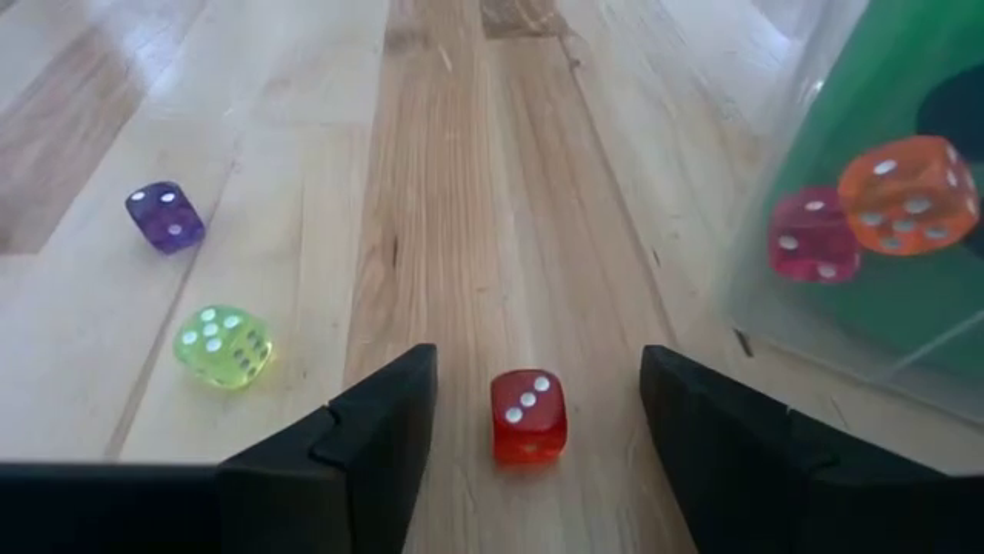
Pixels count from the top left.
**What lateral offset do the fingertips have to make up to be aligned with the orange tiny die at 907,191? Roughly is fine.**
53 mm right

**Find: distance between gripper tips and the yellow-green die at 223,347. Roughly is fine.**
roughly 67 mm

**Which side of the fingers is the pink-red die at 528,393 on, and how far over? Roughly is fine.**
4 mm left

**Point the gripper at the orange tiny die at 907,191: going by the camera picture, up or down?**
up

